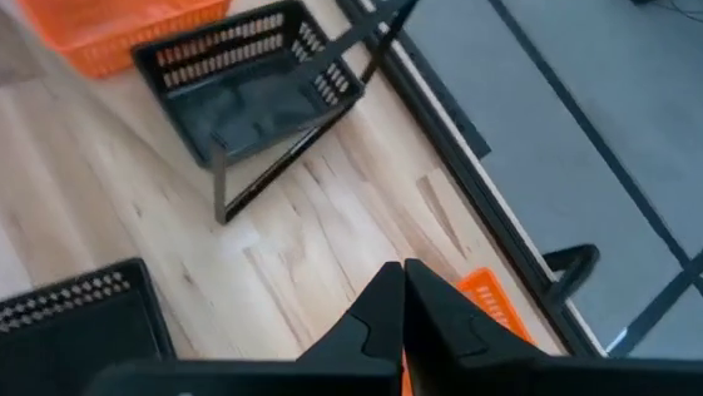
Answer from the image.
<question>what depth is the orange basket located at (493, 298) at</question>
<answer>I'd say 388 mm.</answer>
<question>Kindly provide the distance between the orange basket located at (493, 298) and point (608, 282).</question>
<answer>Roughly 1463 mm.</answer>
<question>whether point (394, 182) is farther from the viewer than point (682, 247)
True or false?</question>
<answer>false</answer>
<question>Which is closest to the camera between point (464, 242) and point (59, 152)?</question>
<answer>Pretty sure it's point (59, 152).</answer>
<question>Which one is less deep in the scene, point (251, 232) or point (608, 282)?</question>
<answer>Should be point (251, 232).</answer>
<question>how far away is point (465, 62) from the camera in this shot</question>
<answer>Maybe 1715 mm.</answer>
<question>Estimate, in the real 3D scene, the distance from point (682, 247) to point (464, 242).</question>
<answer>My estimate is 1830 mm.</answer>
